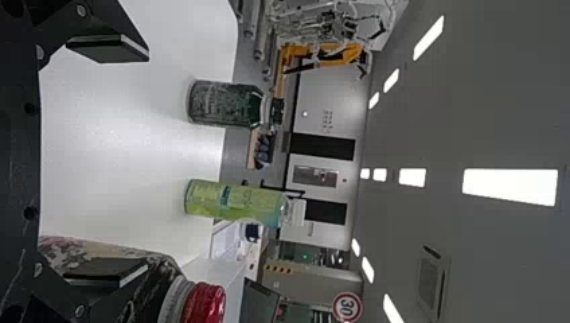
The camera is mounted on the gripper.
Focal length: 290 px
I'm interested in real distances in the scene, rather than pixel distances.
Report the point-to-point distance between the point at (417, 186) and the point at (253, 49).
341 cm
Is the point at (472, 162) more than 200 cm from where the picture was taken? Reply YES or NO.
YES
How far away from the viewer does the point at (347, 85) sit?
1058 cm
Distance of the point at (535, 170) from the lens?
226 cm
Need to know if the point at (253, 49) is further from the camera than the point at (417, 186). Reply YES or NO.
NO
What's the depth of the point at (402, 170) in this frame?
580 cm
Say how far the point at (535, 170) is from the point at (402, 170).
356 cm
